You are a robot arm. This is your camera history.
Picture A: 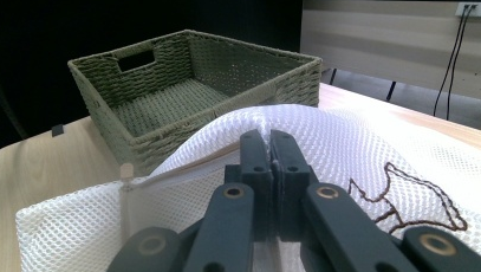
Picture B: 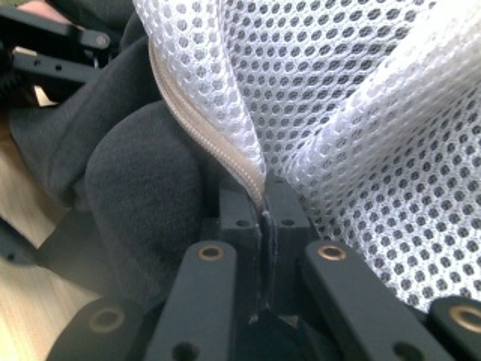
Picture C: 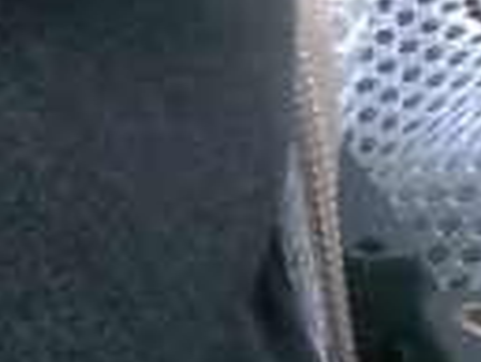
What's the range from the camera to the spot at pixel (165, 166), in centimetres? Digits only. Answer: 6.4
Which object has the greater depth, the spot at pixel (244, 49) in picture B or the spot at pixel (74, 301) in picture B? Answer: spot at pixel (74, 301) in picture B
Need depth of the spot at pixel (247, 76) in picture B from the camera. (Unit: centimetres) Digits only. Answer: 11.5
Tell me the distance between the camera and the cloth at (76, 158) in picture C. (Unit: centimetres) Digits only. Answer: 6.1
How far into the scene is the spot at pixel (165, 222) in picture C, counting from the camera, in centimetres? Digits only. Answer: 6.4
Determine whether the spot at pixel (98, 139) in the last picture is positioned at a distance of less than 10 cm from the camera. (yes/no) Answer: yes
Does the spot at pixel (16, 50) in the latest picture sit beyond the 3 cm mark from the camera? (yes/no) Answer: yes
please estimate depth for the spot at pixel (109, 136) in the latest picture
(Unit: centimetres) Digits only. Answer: 6.2
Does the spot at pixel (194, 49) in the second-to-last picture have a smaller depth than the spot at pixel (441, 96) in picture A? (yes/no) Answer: yes
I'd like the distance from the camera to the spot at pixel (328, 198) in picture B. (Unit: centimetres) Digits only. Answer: 12.1
